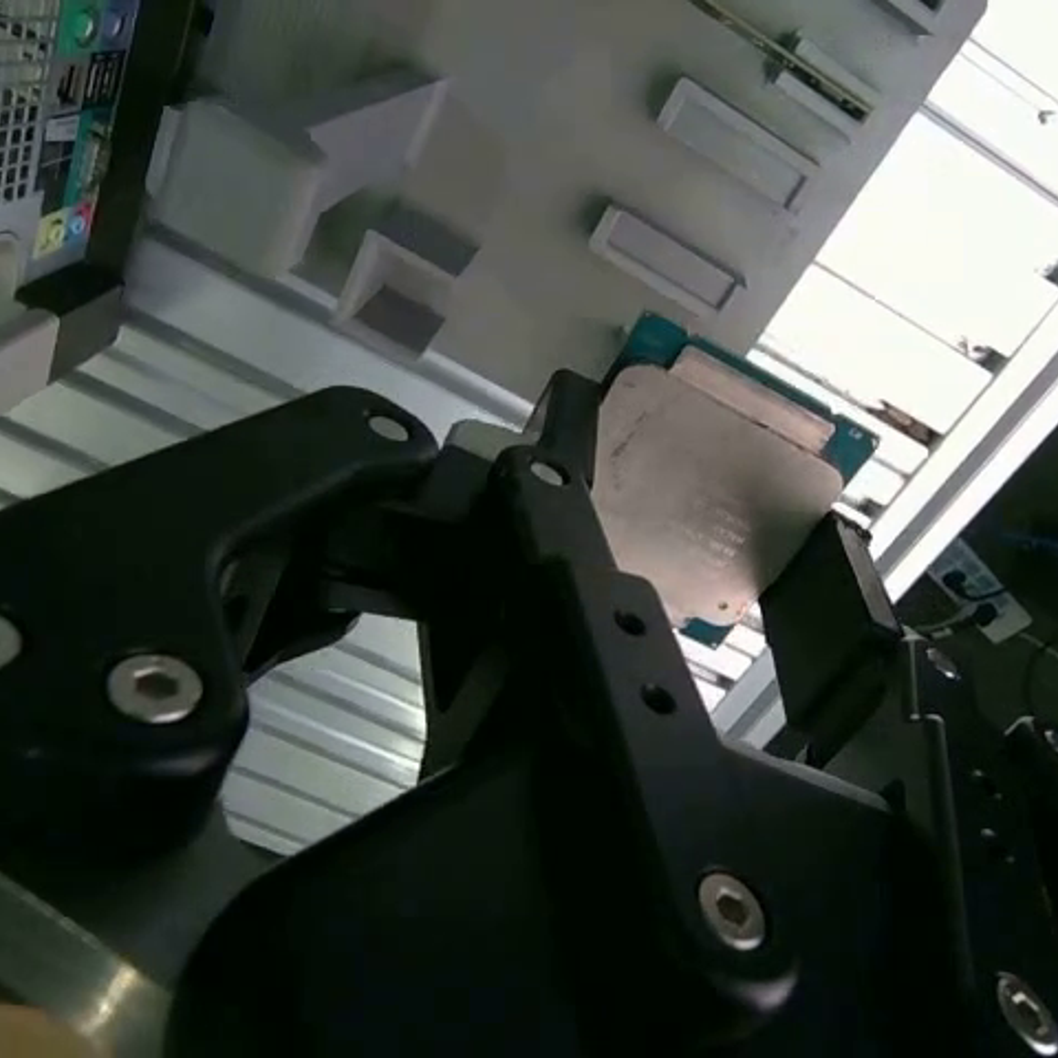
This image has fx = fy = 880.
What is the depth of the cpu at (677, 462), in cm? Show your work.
Physical size: about 4.4 cm
Endpoints: (603, 404), (793, 555)
Apparent size = sqrt((793 - 603)^2 + (555 - 404)^2) = 243 px
Distance from the camera = focal length * physical size / apparent size = 880 * 4.4 / 243 = 15.9 cm
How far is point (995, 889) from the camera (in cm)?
7.9
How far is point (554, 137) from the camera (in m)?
0.30
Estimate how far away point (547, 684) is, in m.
0.08
